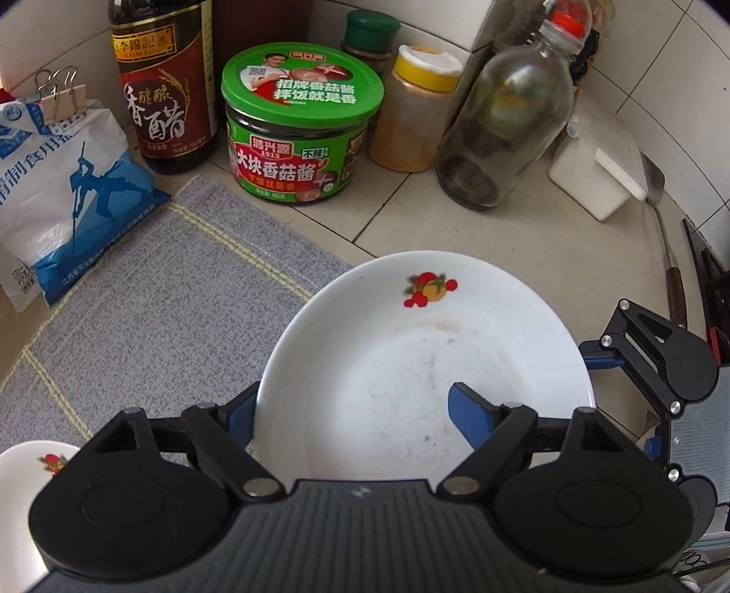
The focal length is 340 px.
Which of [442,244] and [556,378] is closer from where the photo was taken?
[556,378]

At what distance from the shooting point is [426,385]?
16.9 cm

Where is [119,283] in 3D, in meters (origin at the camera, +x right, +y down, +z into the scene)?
(-0.150, -0.014, 0.172)

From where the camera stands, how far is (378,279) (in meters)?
0.161

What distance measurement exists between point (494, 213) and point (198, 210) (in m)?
0.233

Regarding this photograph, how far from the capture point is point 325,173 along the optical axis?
206mm

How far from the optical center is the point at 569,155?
280mm

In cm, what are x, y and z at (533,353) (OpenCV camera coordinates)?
(9.9, 2.7, 17.6)

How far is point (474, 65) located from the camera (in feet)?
0.741

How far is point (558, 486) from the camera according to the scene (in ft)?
0.176

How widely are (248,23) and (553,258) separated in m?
0.312

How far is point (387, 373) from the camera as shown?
166 mm

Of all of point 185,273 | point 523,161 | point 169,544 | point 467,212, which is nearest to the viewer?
point 169,544

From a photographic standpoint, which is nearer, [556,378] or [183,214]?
[556,378]

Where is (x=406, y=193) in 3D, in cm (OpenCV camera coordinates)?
(3.5, -8.8, 25.4)

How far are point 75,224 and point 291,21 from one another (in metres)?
0.223

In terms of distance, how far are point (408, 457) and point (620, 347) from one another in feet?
0.456

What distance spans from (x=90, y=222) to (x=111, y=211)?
0.051 feet

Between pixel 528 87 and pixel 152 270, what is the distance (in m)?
0.262

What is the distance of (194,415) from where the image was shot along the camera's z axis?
0.087 m

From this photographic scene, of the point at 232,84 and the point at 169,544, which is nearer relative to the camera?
the point at 169,544

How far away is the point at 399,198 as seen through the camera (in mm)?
250

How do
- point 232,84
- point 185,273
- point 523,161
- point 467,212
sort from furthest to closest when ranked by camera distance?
point 467,212 → point 523,161 → point 185,273 → point 232,84
